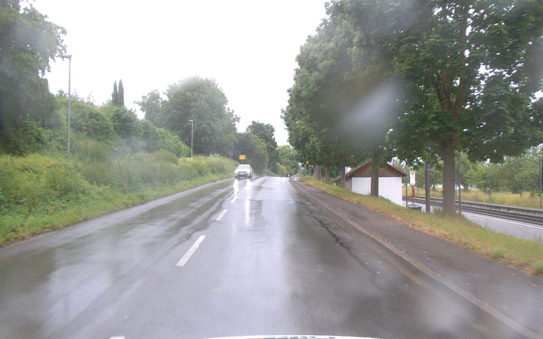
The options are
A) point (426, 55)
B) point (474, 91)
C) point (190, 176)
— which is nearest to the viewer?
point (426, 55)

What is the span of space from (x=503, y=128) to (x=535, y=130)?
1282 mm

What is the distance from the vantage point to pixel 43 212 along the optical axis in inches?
426

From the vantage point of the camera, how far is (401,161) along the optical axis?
22058mm

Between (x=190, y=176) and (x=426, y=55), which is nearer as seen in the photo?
(x=426, y=55)

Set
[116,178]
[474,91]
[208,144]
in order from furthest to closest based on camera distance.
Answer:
[208,144], [116,178], [474,91]

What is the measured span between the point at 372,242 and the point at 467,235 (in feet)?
6.13

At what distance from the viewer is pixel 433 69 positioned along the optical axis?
14.2 metres

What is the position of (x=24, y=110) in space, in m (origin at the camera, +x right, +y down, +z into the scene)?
(-13.66, -2.89, 24.76)

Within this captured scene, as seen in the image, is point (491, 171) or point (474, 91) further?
point (491, 171)

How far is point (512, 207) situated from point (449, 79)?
34946mm

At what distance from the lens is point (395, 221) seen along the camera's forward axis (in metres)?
12.3

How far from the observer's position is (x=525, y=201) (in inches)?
1856

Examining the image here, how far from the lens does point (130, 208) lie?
1592cm

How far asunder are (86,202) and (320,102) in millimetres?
12565

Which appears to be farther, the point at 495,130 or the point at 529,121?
the point at 529,121

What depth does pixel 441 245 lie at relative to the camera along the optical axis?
847cm

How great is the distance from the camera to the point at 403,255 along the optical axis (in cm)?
772

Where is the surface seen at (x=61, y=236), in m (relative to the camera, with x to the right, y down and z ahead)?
(-4.74, 1.47, 10.06)

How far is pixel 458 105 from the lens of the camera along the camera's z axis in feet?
43.5

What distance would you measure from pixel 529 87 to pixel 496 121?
6.93 feet

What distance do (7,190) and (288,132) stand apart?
43.4 m

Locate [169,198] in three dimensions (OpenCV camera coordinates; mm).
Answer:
(-4895, 1388, 21073)
